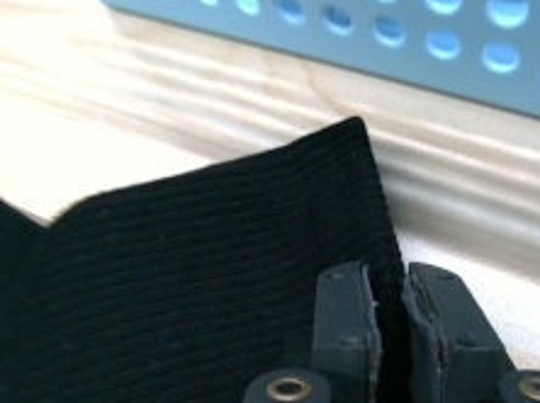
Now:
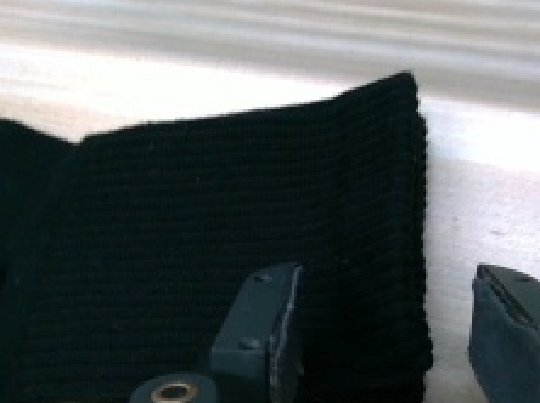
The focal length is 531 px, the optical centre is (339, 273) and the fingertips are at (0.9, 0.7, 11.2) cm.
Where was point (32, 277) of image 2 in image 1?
[16, 381]
